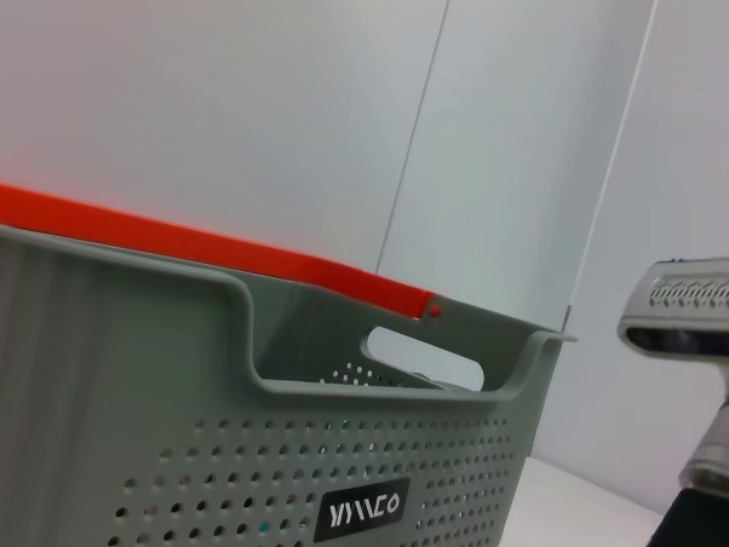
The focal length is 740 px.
Q1. What is the depth separation between the surface at <334, 421> and the surface at <635, 399>, the farther of the two?
a. 60.7 cm
b. 32.5 cm
A1. a.

Q2. What is the depth value of the surface at <6, 147>?
a. 20.2 cm
b. 9.4 cm
c. 43.4 cm
A2. c.

Q3. what is distance of the surface at <509, 91> to the camera
a. 142.8 cm
b. 76.3 cm
A3. b.

Q4. What's the distance to the surface at <484, 119> from the camera position?
a. 117.9 cm
b. 186.2 cm
c. 47.2 cm
d. 74.6 cm
A4. d.

Q5. what is distance of the surface at <432, 195> to the camera
a. 48.7 cm
b. 71.6 cm
A5. b.

Q6. Between the surface at <334, 421> and the surface at <551, 52>, how far is it?
a. 100.8 cm
b. 62.1 cm
A6. b.

Q7. Range to the surface at <551, 52>?
a. 51.3 cm
b. 80.1 cm
A7. b.

